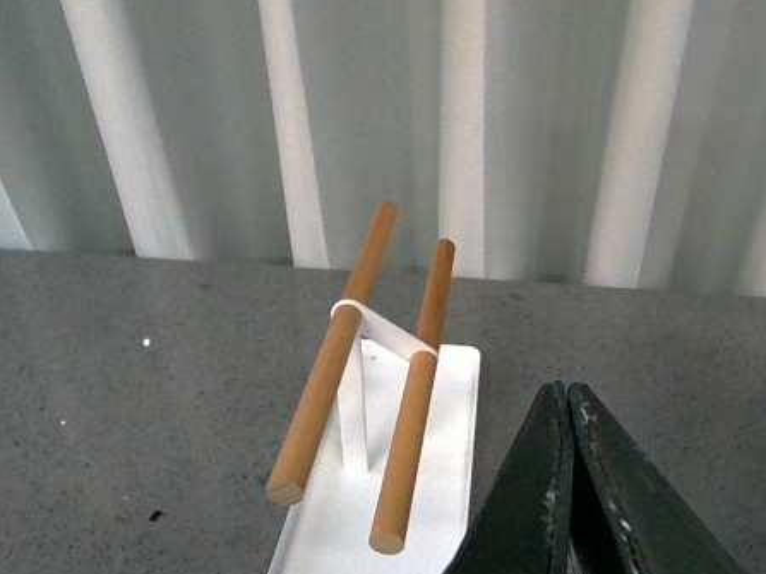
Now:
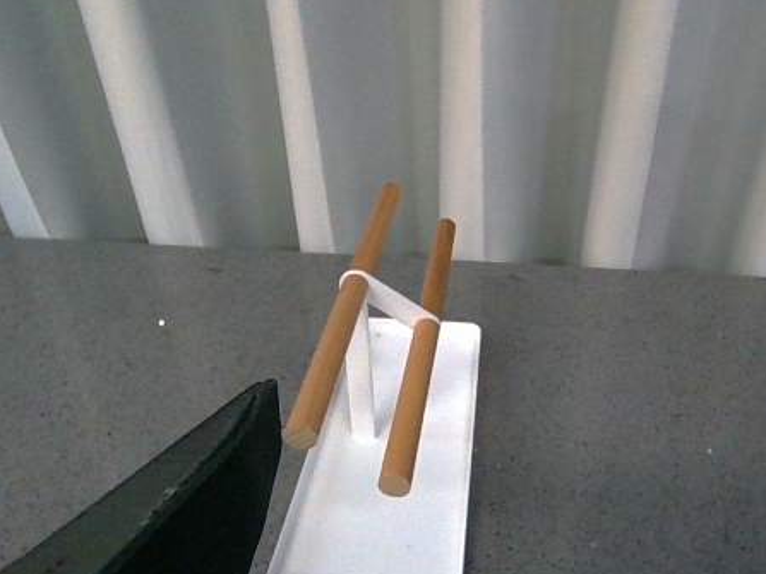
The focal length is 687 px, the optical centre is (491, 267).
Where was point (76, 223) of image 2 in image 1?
[60, 234]
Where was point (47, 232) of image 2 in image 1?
[30, 243]
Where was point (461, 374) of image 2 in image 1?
[460, 403]
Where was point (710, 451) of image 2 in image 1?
[721, 488]
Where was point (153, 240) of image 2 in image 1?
[140, 253]
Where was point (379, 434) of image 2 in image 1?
[372, 469]
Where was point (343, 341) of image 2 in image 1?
[334, 380]
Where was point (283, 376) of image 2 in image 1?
[272, 402]
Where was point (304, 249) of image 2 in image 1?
[297, 264]
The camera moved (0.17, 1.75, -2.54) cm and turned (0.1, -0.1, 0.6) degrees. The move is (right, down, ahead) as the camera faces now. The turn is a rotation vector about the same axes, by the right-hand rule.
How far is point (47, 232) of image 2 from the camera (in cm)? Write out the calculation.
Same point in image 1: (30, 243)
Lens distortion: small
With the camera's turn undone = (30, 243) rotated by (-0.1, 0.1, -0.6) degrees = (32, 249)
Shift in y = 249 - 232 = 17 px
Pixels from centre = 249 - 267 = -18 px
Depth = (focal length * move down - pixels from centre * move ahead) / shift = (687 * 1.75 - (-18) * (-2.54)) / 17 = (1202.25 - 45.72) / 17 = 1156.53 / 17 = 68.0 cm
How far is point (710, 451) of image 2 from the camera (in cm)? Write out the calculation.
Same point in image 1: (721, 488)
Lens distortion: small
With the camera's turn undone = (721, 488) rotated by (-0.1, 0.1, -0.6) degrees = (725, 487)
Shift in y = 487 - 451 = 36 px
Pixels from centre = 487 - 267 = 220 px
Depth = (focal length * move down - pixels from centre * move ahead) / shift = (687 * 1.75 - 220 * (-2.54)) / 36 = (1202.25 - (-558.8)) / 36 = 1761.05 / 36 = 48.9 cm
